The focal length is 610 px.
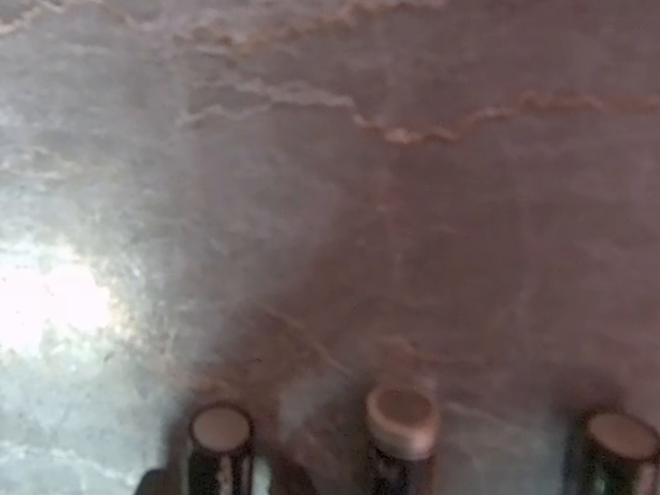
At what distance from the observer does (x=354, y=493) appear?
0.104 meters

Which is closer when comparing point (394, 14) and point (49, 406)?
point (394, 14)

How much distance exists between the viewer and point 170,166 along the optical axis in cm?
7.9

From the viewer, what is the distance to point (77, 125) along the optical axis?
0.249 feet

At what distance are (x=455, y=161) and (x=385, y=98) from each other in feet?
0.039

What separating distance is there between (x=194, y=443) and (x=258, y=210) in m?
0.033

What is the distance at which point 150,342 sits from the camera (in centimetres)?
9.0

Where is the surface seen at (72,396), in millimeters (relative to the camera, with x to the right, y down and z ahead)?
(-41, 22, 94)

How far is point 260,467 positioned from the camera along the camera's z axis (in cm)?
10.1

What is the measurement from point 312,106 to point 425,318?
33mm

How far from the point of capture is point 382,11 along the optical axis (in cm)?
7.3

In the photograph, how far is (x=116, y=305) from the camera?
0.287 ft

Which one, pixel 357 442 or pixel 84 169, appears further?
pixel 357 442

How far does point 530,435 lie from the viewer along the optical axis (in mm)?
100

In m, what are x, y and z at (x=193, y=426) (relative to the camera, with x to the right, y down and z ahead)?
(-0.021, 0.024, 0.091)

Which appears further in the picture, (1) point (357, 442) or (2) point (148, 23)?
(1) point (357, 442)

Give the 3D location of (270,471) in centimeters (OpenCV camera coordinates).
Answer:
(-1.1, 3.2, 10.1)

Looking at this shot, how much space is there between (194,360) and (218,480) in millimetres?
16

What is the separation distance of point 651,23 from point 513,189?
0.076 ft

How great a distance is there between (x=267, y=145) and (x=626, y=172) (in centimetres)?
4.5

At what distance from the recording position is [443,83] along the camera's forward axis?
0.077 meters
